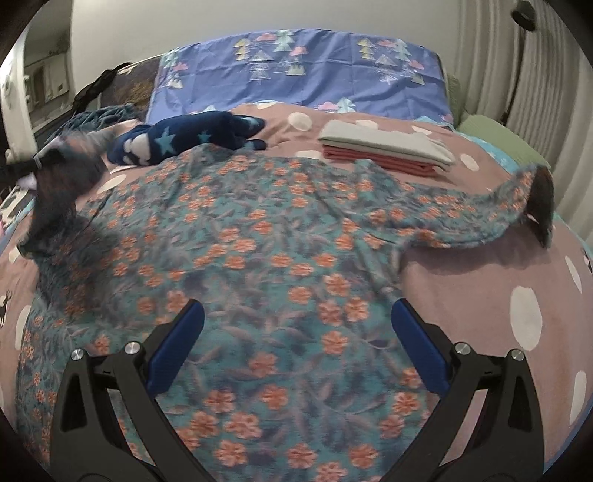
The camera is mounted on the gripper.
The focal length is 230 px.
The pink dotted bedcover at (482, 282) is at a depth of 16.6 centimeters.
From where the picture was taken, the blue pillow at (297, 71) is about 82.9 centimeters away.
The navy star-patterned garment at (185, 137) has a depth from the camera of 34.8 centimeters.
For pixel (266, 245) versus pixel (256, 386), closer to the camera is pixel (256, 386).
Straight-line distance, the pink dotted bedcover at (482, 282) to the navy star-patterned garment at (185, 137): 47.6 centimeters.
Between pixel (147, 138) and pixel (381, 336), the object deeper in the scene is pixel (147, 138).
